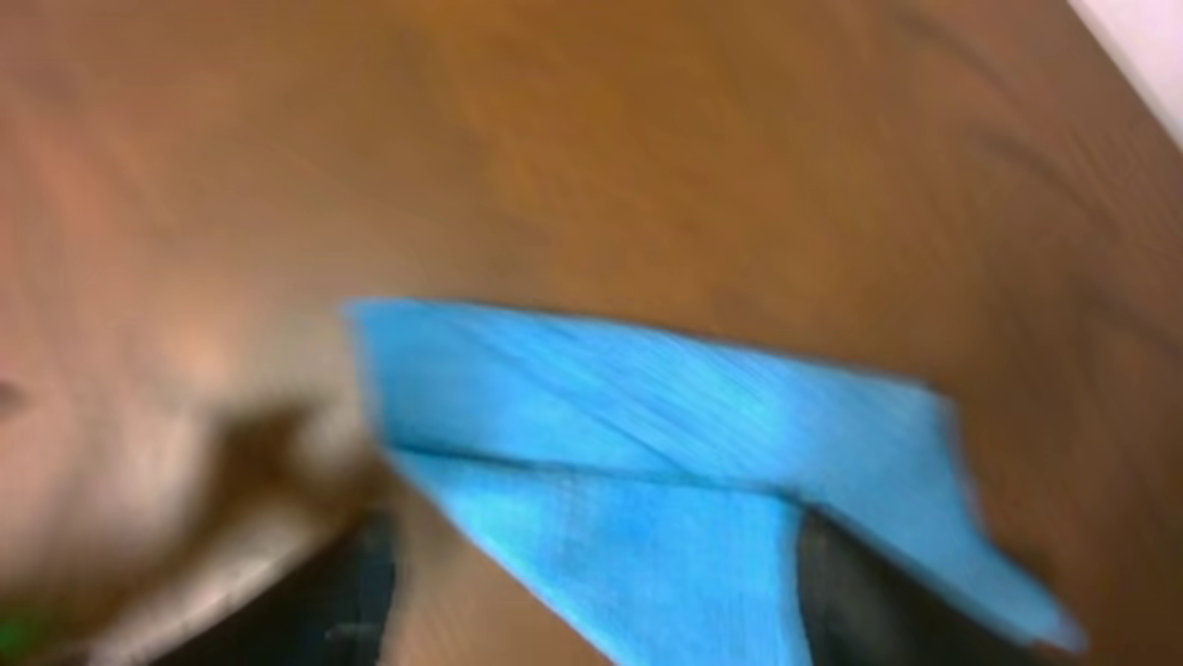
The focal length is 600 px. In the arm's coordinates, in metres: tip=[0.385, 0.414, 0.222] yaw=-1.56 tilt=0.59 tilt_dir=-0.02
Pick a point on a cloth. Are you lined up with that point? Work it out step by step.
Cloth: at (621, 452)
Where the gripper would land: (579, 464)
Offset right in the image ≈ 0.023 m
Offset up in the image ≈ 0.007 m
Image right, in the arm's axes = (cos(yaw), sin(yaw)) = (cos(-1.56), sin(-1.56)) = (0.011, -1.000)
Image up, in the arm's axes = (-sin(yaw), cos(yaw)) = (1.000, 0.011)
Move = offset right × image right + offset up × image up = 0.023 × (0.011, -1.000) + 0.007 × (1.000, 0.011) = (0.007, -0.023) m
Target = tip + move = (0.385, 0.414) + (0.007, -0.023) = (0.392, 0.391) m
Distance to move = √(0.007² + (-0.023)²) = 0.024 m
Lined up (within 0.02 m)? 0.024 ≥ 0.02, so no
